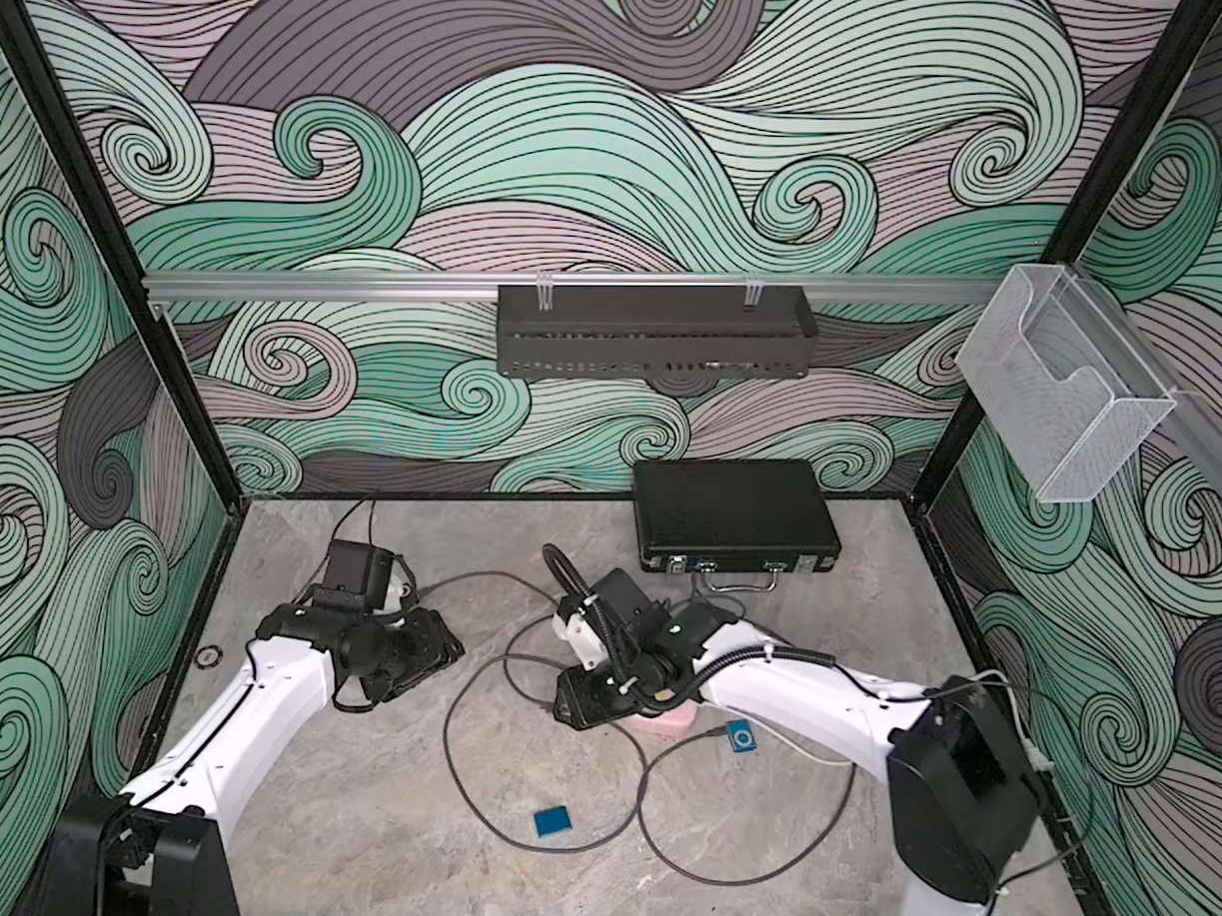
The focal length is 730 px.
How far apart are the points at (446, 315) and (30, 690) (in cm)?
69.0
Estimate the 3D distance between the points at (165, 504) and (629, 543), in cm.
71.2
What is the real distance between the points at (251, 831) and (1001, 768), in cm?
78.9
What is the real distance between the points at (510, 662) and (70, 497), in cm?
58.4
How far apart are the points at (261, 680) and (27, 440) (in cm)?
48.1
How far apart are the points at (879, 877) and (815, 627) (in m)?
0.348
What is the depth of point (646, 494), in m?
1.189
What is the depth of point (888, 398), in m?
1.144
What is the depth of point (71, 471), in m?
0.868
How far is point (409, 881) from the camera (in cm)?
84.0
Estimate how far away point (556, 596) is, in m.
1.104
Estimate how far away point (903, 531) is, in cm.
119.1
